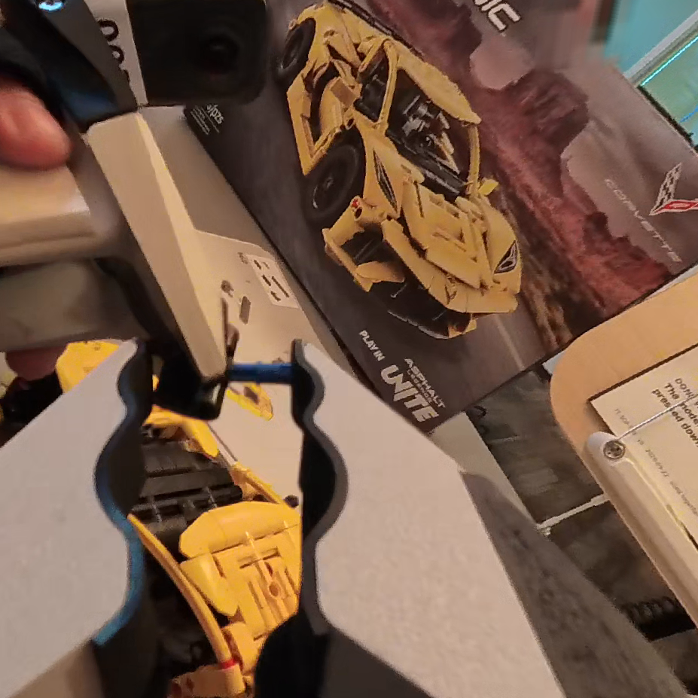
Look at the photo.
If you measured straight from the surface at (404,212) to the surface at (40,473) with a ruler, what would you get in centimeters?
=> 45.6 cm
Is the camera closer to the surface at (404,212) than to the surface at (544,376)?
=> yes
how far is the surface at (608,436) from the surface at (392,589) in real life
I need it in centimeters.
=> 36.6 cm
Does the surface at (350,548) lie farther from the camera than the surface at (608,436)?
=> no
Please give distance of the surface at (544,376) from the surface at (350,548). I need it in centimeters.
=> 395.6 cm
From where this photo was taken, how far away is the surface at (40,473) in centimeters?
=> 8.4 cm
